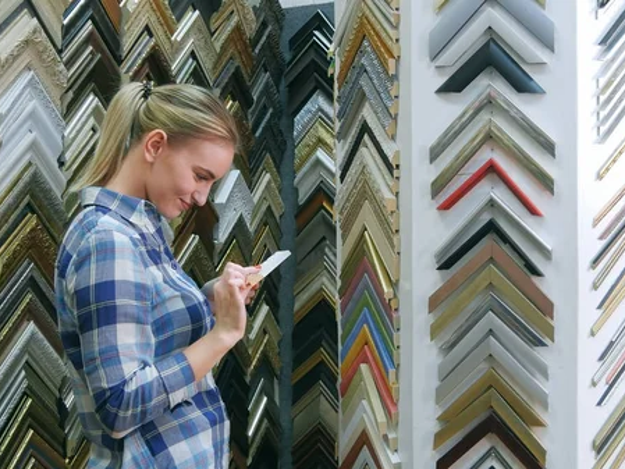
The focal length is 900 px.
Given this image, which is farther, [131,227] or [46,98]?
[46,98]

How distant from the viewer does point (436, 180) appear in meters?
2.03

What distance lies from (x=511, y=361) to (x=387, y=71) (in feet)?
2.43

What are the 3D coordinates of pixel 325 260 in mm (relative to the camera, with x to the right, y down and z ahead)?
(41, 87, 2976)

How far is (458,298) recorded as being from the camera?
2.04m

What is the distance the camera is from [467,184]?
2011 mm

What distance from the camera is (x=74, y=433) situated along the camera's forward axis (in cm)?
235

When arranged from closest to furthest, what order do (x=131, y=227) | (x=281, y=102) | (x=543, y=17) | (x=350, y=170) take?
(x=131, y=227) < (x=543, y=17) < (x=350, y=170) < (x=281, y=102)

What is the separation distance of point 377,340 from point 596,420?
55 cm

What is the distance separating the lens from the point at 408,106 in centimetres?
205

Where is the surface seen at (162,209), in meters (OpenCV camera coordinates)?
(-0.24, -0.04, 1.47)

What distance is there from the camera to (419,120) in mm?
2032

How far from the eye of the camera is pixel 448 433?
206cm

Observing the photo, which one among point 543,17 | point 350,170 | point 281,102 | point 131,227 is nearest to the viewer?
point 131,227

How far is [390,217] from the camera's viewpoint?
213cm

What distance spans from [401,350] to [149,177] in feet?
2.96

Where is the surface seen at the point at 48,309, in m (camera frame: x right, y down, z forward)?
(-0.66, 0.19, 2.29)

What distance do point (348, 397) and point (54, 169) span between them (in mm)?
960

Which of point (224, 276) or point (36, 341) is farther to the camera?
point (36, 341)

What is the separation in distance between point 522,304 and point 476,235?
183mm

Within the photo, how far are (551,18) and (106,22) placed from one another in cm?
117

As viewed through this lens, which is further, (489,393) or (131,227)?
(489,393)

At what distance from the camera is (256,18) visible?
2.93 meters
